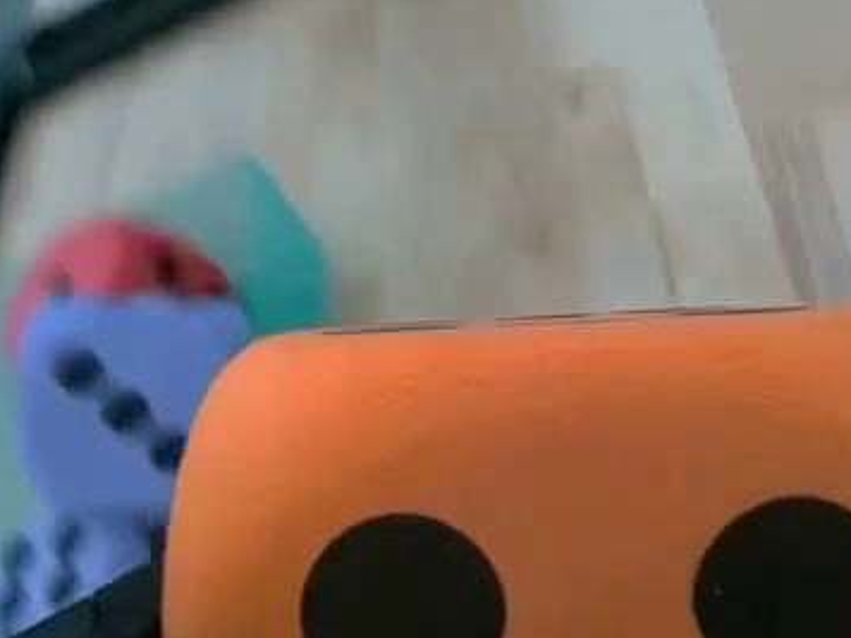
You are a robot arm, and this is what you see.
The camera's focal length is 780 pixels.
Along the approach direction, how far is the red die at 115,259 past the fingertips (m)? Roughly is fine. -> Around 0.25 metres forward.
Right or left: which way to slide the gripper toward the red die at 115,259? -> My answer: left.
